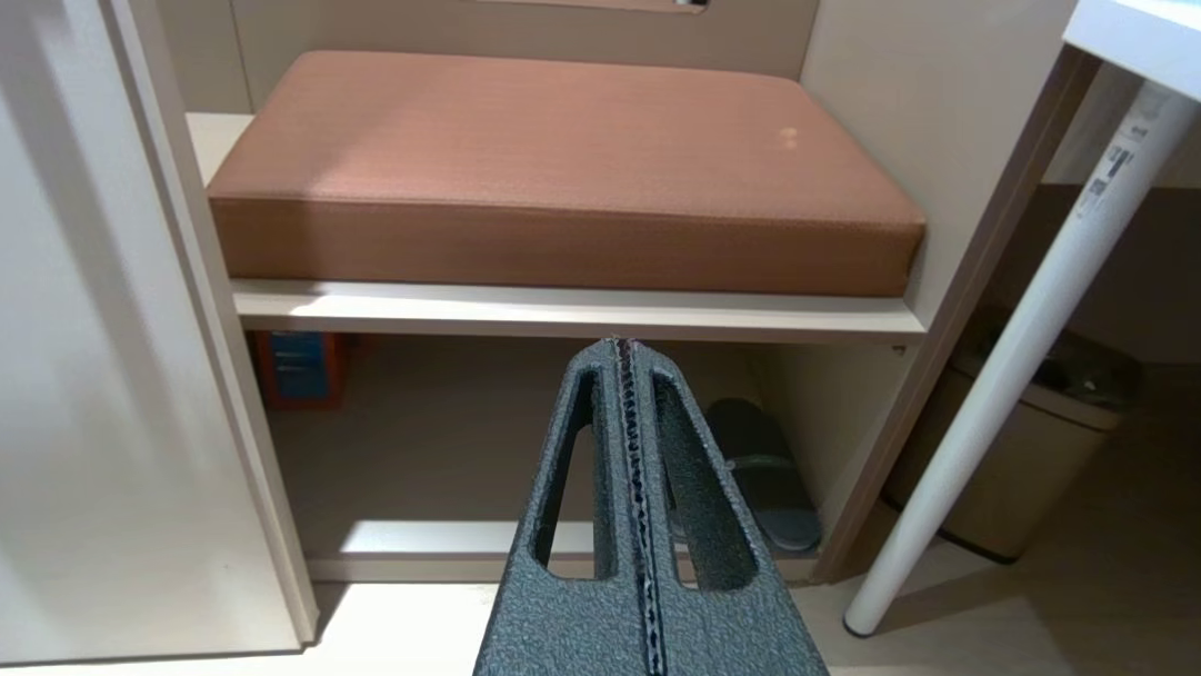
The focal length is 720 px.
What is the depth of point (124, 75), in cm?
43.5
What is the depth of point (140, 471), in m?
0.644
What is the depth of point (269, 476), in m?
0.688
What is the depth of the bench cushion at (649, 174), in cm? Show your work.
Physical size ~ 66.5 cm
Edges: (223, 162), (893, 182)
Apparent size = sqrt((893 - 223)**2 + (182 - 162)**2) = 670 px
Distance from the camera = focal length * physical size / apparent size = 720 * 66.5 / 670 = 71.5 cm
